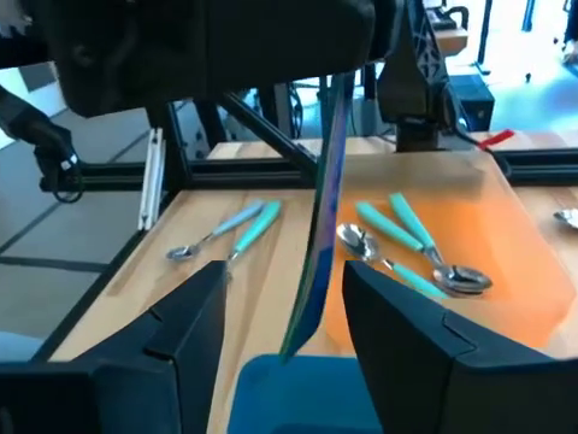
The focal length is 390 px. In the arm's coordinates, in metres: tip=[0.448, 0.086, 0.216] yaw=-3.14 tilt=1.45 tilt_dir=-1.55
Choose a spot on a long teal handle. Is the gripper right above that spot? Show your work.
Long teal handle: pixel (271, 210)
Where the gripper would land: (295, 284)
Gap right in the picture ~ -0.017 m
Gap up in the picture ~ 0.376 m
Picture right, in the arm's axes = (cos(yaw), sin(yaw)) = (cos(-3.14), sin(-3.14)) = (-1.000, -0.002)
Picture up, in the arm's axes = (-sin(yaw), cos(yaw)) = (0.002, -1.000)
Move = gap right * picture right + gap up * picture up = -0.017 * (-1.000, -0.002) + 0.376 * (0.002, -1.000) = (0.018, -0.376) m
Target = tip + move = (0.448, 0.086) + (0.018, -0.376) = (0.466, -0.290) m
Distance to move = sqrt(0.018**2 + (-0.376)**2) = 0.376 m
Lined up (within 0.02 m)? 0.376 >= 0.02, so no
